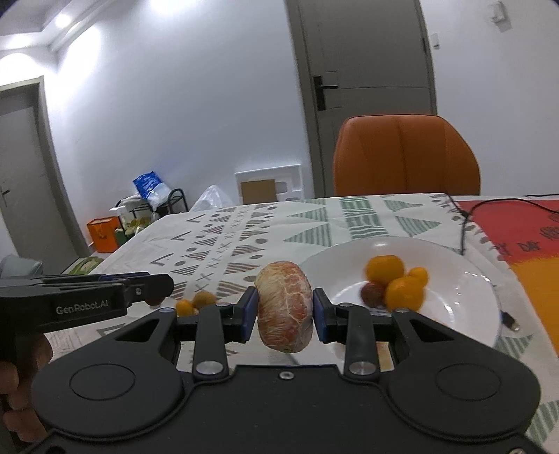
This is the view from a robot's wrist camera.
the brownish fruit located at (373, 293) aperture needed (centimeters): 2.4
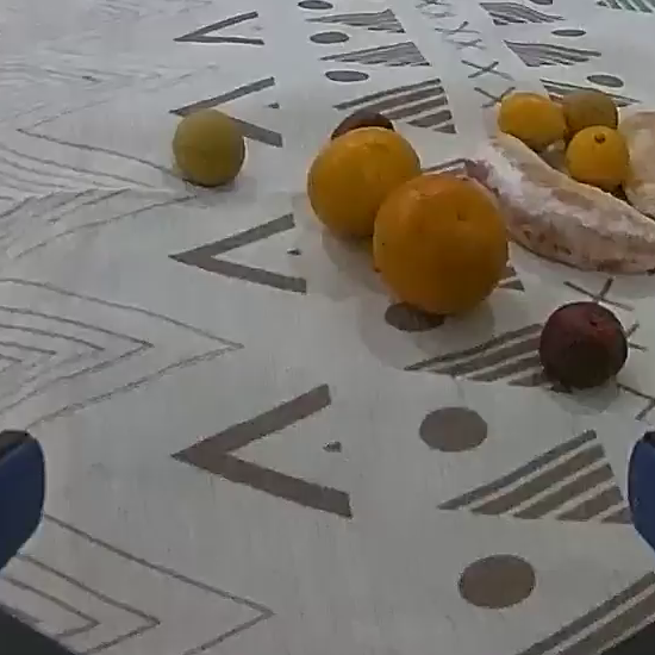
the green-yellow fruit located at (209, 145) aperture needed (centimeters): 2.7
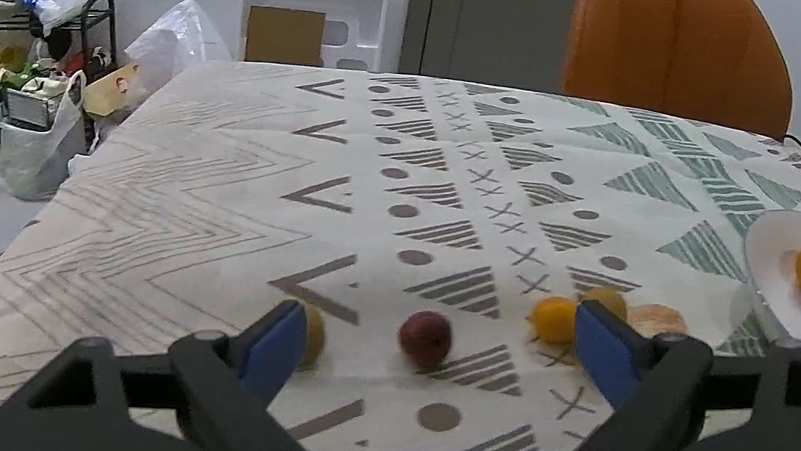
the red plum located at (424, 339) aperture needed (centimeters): 2.3
